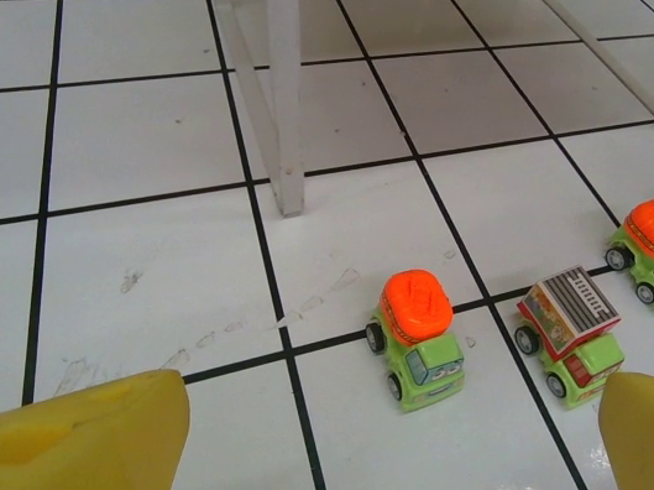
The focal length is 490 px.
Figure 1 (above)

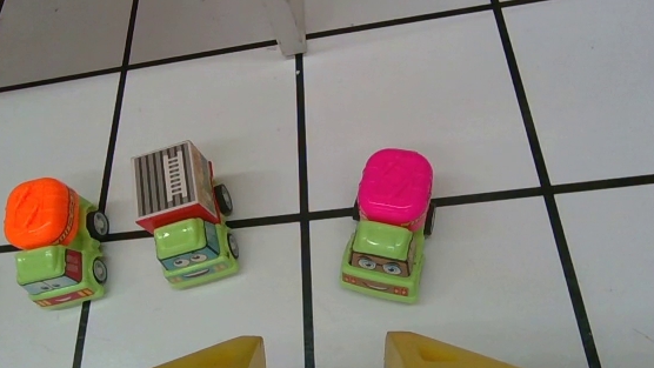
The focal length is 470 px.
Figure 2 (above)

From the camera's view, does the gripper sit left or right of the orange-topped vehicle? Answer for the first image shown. left
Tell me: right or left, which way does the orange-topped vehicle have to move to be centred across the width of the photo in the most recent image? right
